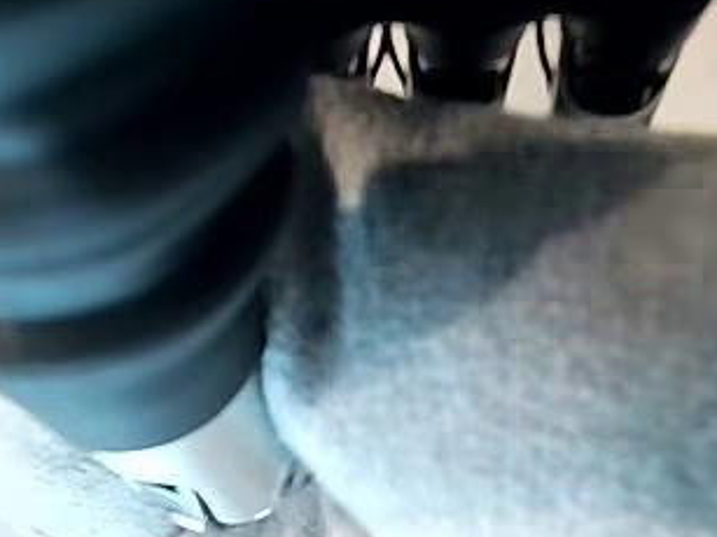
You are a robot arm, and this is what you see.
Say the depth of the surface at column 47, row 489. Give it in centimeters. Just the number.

9.9

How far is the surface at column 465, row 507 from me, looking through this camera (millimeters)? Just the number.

87

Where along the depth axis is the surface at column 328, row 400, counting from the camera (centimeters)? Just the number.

9.6

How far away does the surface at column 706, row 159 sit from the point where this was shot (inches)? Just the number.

3.5

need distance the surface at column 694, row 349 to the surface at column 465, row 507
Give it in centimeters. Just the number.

3.1

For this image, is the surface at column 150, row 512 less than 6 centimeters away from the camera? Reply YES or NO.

NO.

